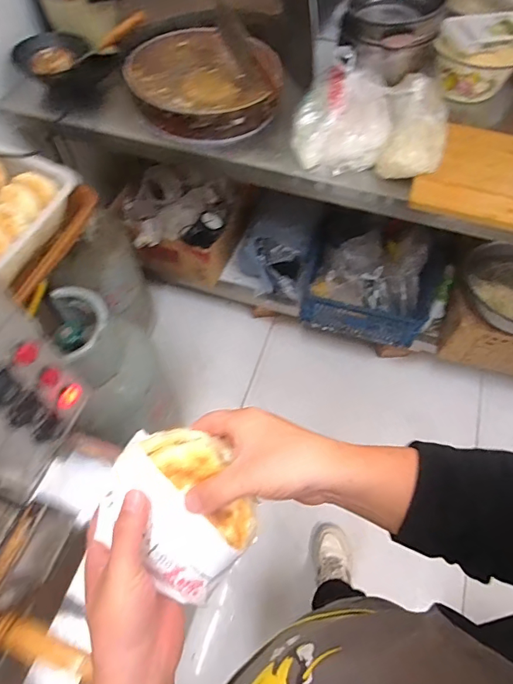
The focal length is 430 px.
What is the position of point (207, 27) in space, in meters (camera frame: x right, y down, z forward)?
(-0.119, -0.766, 1.056)

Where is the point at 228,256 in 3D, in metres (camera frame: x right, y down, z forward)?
(-0.096, -0.289, 1.458)

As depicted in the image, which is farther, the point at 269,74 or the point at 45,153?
the point at 45,153

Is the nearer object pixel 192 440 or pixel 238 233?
pixel 192 440

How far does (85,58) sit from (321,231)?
2.557 feet

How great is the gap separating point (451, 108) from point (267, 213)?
60.3 centimetres

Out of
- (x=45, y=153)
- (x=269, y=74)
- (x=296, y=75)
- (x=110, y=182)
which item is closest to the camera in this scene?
(x=269, y=74)

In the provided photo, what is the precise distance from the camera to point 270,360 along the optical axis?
1694mm

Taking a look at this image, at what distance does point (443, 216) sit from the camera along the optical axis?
94.8 centimetres

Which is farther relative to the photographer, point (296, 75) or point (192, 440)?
point (296, 75)

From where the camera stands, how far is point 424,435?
5.245 feet

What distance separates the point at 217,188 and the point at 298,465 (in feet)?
4.016

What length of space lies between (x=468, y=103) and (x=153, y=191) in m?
0.966

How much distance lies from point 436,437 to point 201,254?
3.484 feet

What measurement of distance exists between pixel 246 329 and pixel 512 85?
1113 millimetres

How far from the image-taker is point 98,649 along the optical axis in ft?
0.989

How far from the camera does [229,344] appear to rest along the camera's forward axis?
172.8 cm

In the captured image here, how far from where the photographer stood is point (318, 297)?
1391 mm

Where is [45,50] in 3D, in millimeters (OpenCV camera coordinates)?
(-514, -710, 1056)

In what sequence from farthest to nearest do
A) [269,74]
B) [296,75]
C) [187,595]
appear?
[296,75] > [269,74] > [187,595]

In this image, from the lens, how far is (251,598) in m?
1.253

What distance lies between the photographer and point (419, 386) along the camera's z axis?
62.34 inches

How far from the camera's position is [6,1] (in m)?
0.990
